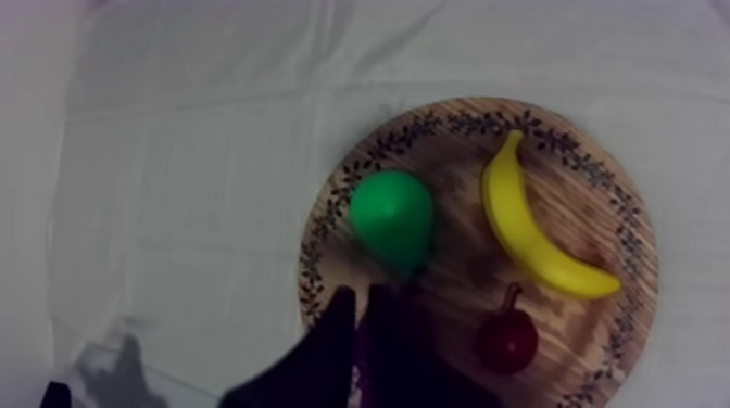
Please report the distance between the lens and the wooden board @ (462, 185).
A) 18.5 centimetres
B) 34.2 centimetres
B
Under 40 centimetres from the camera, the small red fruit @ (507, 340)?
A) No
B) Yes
B
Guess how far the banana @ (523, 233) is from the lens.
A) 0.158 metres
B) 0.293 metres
B
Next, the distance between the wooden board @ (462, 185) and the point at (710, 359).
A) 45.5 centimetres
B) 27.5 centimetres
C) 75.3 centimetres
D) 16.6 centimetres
B
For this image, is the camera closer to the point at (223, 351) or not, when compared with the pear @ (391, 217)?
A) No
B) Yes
A
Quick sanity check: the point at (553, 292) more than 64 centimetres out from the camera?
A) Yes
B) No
B
